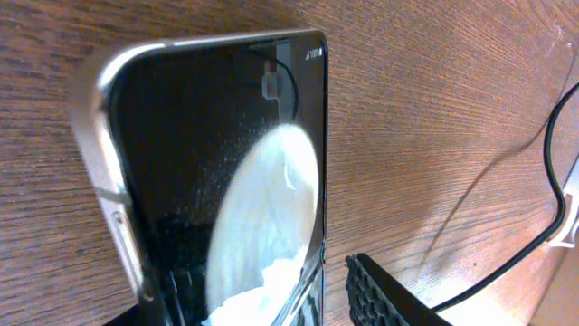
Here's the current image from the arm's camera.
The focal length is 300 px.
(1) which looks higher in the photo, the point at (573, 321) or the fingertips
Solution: the fingertips
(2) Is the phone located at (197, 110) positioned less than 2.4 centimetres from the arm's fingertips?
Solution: no
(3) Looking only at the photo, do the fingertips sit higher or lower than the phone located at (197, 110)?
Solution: lower
